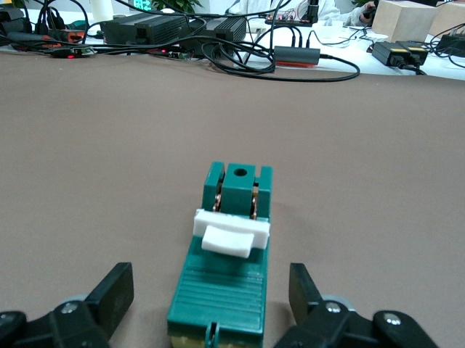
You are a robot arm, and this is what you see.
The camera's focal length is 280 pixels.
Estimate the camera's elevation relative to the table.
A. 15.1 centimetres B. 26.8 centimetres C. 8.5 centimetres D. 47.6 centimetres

A

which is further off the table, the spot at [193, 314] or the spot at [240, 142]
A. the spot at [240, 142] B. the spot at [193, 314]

B

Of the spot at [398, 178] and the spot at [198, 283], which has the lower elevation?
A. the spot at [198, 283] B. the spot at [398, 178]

B

